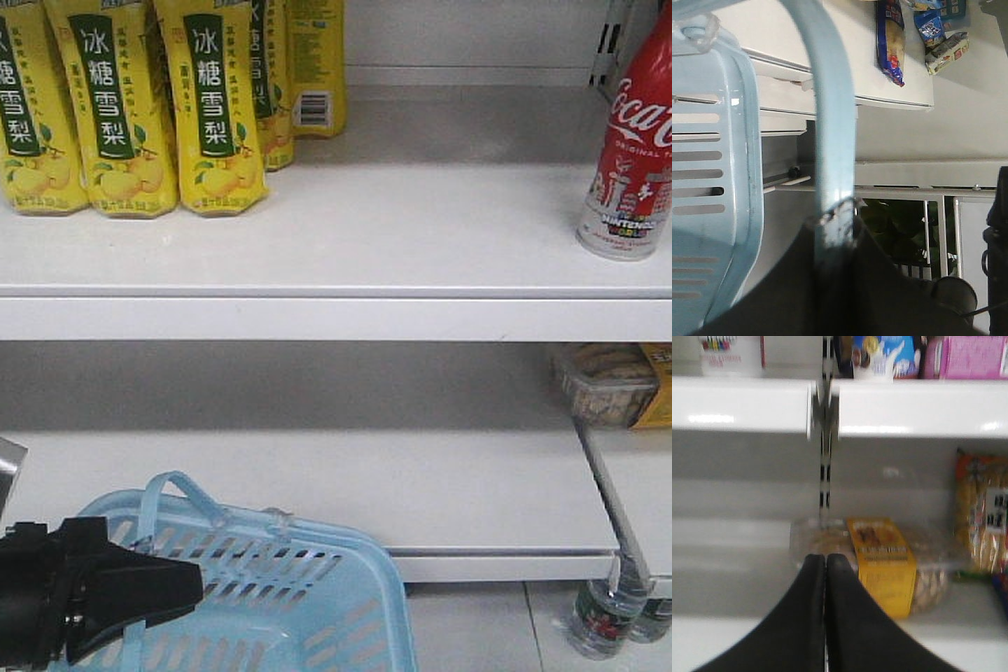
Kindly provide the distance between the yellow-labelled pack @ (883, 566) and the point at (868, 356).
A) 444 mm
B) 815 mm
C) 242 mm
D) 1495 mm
C)
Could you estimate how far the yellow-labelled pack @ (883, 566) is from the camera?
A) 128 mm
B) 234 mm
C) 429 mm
C)
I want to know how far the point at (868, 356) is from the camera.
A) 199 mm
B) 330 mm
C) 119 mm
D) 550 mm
B)
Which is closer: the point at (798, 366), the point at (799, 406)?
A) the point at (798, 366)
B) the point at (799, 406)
B)
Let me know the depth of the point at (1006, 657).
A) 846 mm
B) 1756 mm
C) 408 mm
C)
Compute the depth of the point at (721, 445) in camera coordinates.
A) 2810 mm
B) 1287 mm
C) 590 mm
C)
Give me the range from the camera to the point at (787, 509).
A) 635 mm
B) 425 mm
A)
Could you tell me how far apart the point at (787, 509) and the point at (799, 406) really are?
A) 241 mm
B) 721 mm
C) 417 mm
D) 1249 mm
C)
